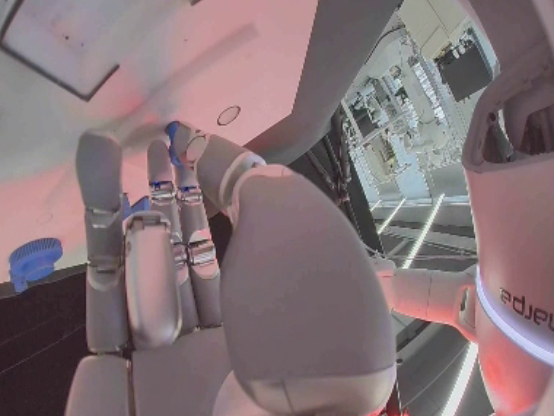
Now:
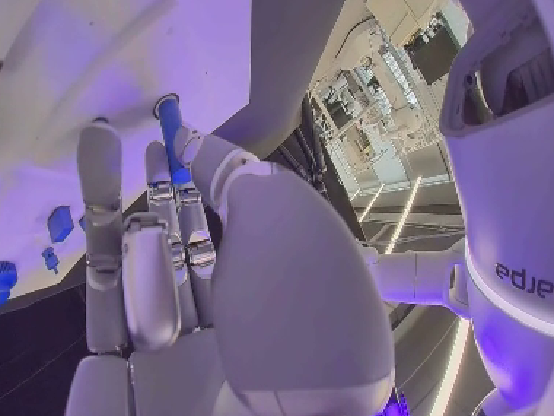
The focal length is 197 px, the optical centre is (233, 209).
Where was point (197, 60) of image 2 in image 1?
[259, 77]
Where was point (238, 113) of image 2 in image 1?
[280, 121]
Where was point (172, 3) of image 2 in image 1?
[252, 30]
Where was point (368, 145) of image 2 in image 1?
[392, 156]
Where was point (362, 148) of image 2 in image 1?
[386, 158]
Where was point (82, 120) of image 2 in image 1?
[157, 120]
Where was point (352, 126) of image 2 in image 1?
[377, 135]
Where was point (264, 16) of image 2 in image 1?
[318, 43]
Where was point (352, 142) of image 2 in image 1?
[376, 151]
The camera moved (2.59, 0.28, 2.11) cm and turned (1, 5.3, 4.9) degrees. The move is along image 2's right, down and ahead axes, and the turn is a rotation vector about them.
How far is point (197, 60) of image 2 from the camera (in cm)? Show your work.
Same point in image 1: (259, 77)
Lens distortion: too large to triangulate
Depth by eye ≈ 12.4 cm
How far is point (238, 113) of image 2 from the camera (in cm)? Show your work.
Same point in image 1: (280, 121)
Lens distortion: too large to triangulate
Depth by eye ≈ 24.1 cm
